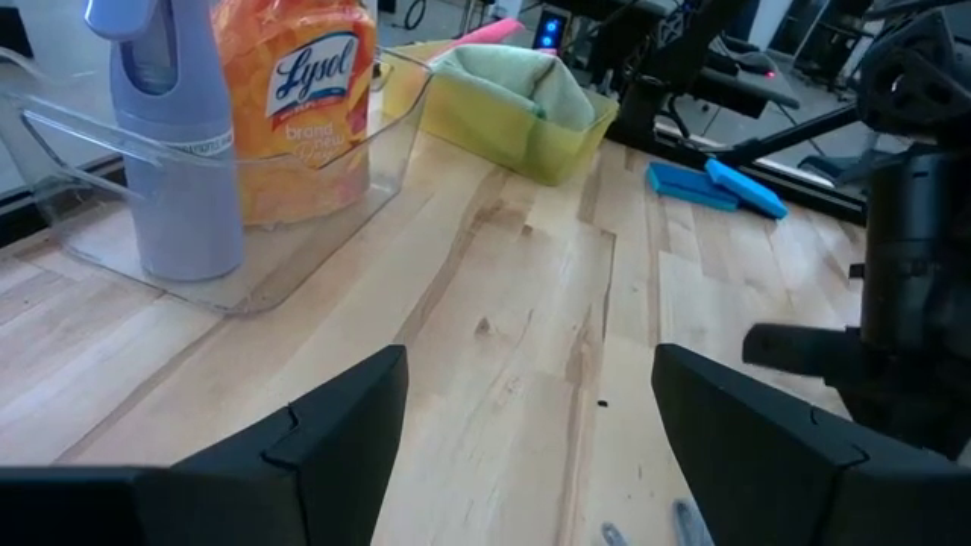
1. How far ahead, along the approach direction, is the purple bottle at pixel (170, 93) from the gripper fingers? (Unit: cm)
About 15.0 cm.
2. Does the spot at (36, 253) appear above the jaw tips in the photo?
Yes.
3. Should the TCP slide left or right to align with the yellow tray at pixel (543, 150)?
Right.
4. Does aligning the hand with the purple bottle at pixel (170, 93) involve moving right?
No.
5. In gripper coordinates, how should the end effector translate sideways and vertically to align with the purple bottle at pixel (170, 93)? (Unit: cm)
16.3 cm to the left, 5.9 cm up.
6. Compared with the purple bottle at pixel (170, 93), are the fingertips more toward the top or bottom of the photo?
Bottom.
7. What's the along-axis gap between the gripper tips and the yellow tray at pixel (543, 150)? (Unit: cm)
About 43.4 cm.
